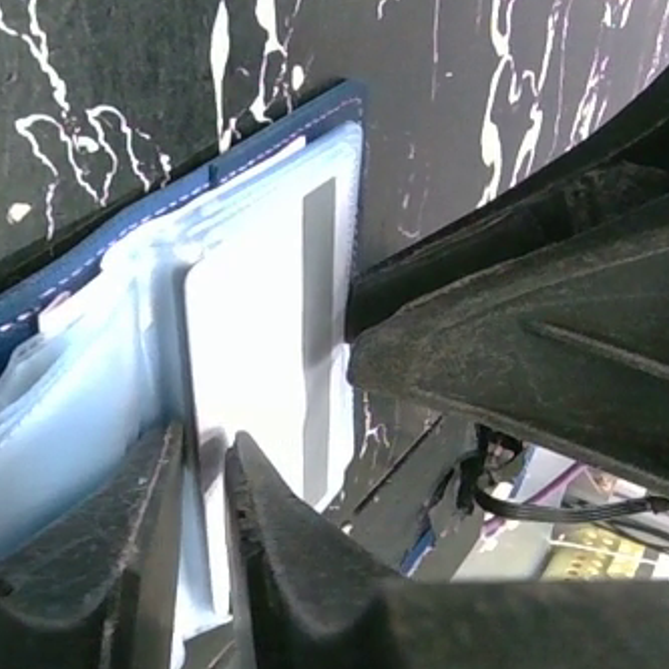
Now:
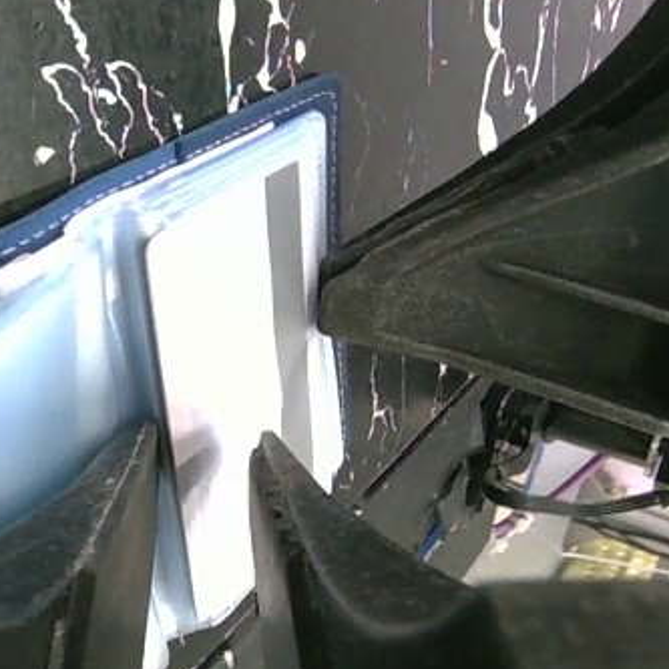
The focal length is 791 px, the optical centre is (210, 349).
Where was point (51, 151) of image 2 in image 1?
[26, 207]
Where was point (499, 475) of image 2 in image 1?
[491, 480]
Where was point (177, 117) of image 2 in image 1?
[165, 158]
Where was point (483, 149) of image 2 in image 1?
[489, 163]
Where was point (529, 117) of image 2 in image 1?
[534, 123]
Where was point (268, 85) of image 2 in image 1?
[263, 115]
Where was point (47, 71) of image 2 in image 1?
[21, 124]
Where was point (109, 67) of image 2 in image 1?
[90, 113]
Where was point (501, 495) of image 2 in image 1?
[490, 502]
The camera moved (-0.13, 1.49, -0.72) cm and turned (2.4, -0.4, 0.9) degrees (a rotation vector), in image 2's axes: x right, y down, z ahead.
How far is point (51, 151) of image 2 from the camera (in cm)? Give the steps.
In image 1: (26, 207)
Lens distortion: small
Corrected for the turn = (26, 207) rotated by (-2.4, 0.4, -0.9) degrees = (31, 244)
Shift in y = 244 - 151 = 93 px
Pixels from centre = 244 - 349 = -105 px
Depth = (focal length * move down - pixels from centre * move ahead) / shift = (791 * 1.49 - (-105) * (-0.72)) / 93 = (1178.59 - 75.6) / 93 = 1102.99 / 93 = 11.9 cm
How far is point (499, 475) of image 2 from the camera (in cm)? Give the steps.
In image 1: (491, 480)
Lens distortion: small
Corrected for the turn = (491, 480) rotated by (-2.4, 0.4, -0.9) degrees = (502, 510)
Shift in y = 510 - 475 = 35 px
Pixels from centre = 510 - 349 = 161 px
Depth = (focal length * move down - pixels from centre * move ahead) / shift = (791 * 1.49 - 161 * (-0.72)) / 35 = (1178.59 - (-115.92)) / 35 = 1294.51 / 35 = 37.0 cm
